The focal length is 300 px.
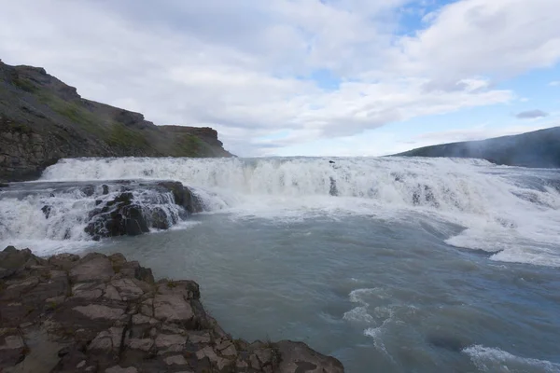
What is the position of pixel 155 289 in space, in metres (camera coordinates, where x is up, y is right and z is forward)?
(-1.65, -2.00, 4.87)

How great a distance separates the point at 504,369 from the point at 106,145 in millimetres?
44369

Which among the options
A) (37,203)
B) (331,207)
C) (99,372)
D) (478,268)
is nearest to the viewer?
(99,372)

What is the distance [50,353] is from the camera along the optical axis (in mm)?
3154

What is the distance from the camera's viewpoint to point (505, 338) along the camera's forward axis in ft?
16.9

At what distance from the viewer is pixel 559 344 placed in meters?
5.01

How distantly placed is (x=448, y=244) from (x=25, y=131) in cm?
2675

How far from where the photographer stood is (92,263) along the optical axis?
557 centimetres

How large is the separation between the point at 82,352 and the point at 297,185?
1817cm

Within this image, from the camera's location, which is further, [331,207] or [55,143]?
[55,143]

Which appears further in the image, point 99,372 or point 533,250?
point 533,250

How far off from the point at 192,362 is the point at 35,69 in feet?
218

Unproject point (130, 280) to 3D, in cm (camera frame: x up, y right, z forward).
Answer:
(-153, -244, 495)

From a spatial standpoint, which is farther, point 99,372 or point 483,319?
point 483,319

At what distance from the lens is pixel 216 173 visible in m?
21.8

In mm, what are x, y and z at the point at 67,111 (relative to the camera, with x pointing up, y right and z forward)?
(10560, -29843, 42688)

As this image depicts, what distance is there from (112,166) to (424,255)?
67.4 feet

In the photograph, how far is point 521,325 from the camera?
18.0 feet

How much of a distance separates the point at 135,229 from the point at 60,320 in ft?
28.8

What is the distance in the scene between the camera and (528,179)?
21.7 meters

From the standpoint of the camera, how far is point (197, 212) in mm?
16141

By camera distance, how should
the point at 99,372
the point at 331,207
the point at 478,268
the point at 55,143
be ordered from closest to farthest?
the point at 99,372 < the point at 478,268 < the point at 331,207 < the point at 55,143

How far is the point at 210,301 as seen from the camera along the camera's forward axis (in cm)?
623
